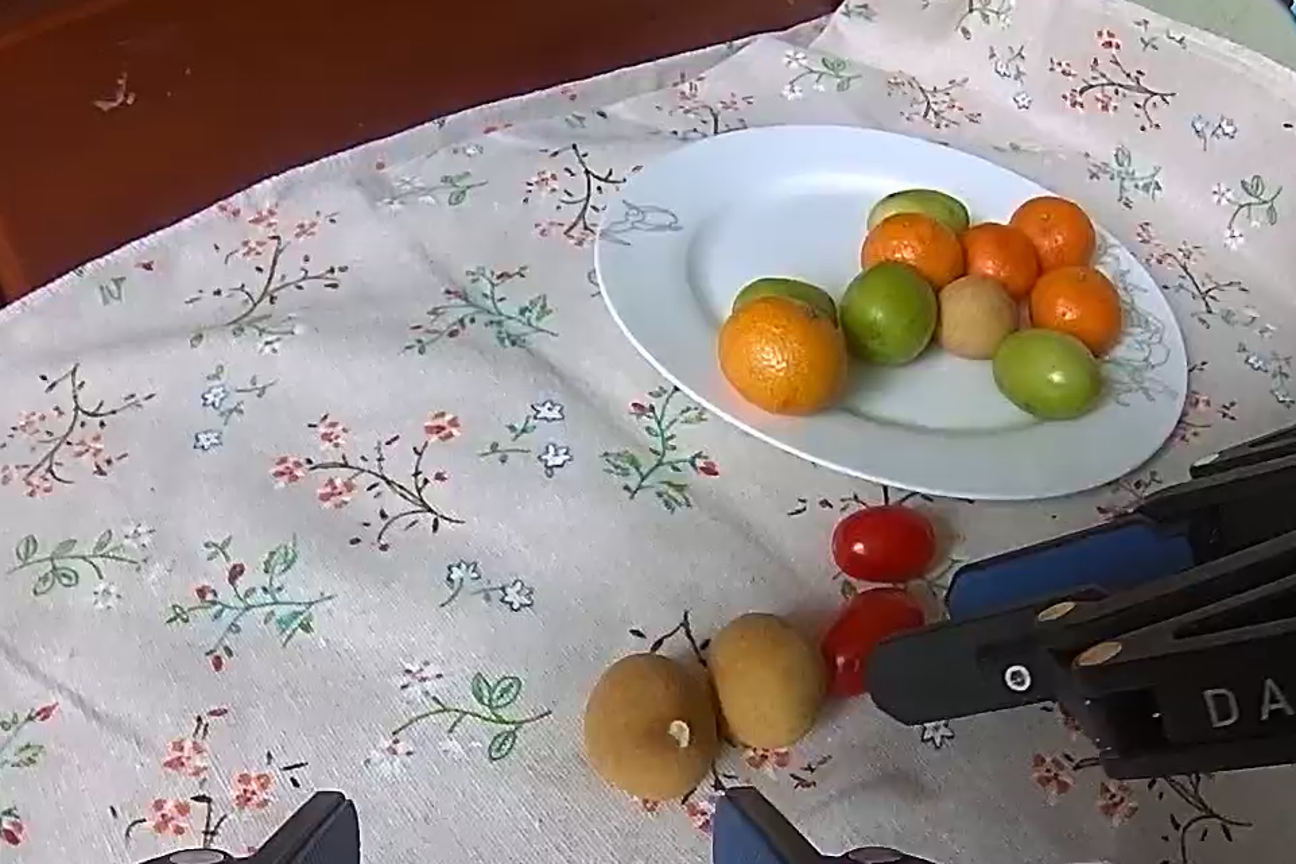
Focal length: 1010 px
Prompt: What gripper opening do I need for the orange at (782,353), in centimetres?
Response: 3.6

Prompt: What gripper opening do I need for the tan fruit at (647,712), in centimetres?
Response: 2.7

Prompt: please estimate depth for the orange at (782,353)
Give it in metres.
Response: 0.252

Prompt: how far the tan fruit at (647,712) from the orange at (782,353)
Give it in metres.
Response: 0.107

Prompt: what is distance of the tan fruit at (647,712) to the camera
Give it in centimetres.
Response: 20.0

